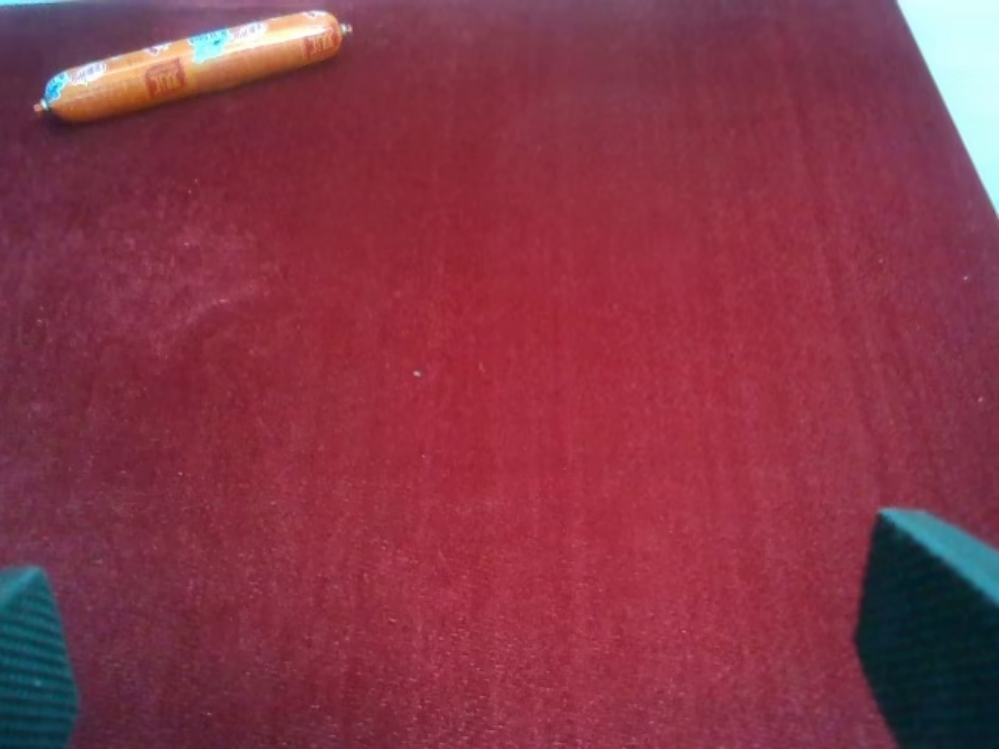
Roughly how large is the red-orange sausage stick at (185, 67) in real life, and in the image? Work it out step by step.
Real size ≈ 18.2 cm
Edge pixels: (34, 105), (350, 26)
Apparent size = sqrt((350 - 34)^2 + (105 - 26)^2) = 326 px
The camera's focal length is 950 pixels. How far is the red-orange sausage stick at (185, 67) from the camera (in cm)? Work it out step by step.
Distance from the camera = focal length * real size / apparent size = 950 * 18.2 / 326 = 53.0 cm
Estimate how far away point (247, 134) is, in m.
0.539
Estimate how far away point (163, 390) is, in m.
0.438
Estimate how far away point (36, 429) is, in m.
0.425
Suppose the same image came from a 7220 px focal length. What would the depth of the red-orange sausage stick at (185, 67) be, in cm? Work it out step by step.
Distance from the camera = focal length * real size / apparent size = 7220 * 18.2 / 326 = 403.1 cm
